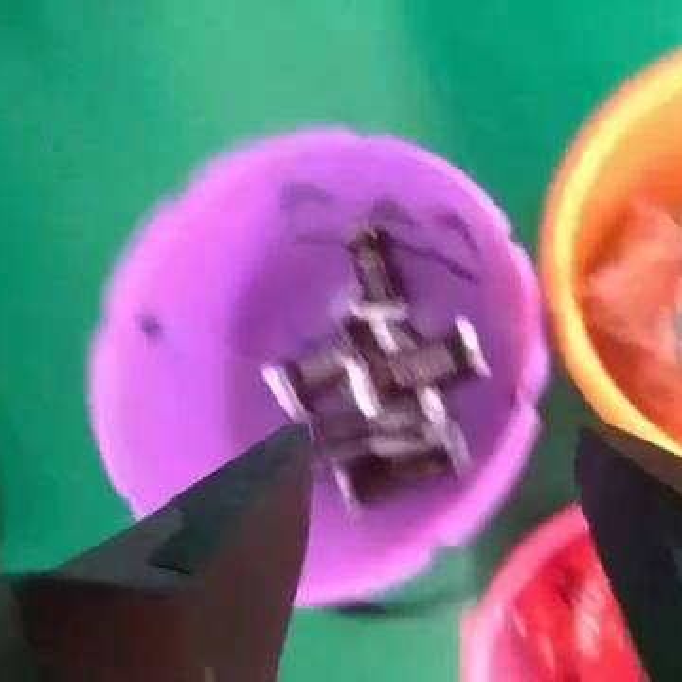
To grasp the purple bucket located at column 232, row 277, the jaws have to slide left.
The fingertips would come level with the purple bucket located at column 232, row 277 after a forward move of 19 cm.
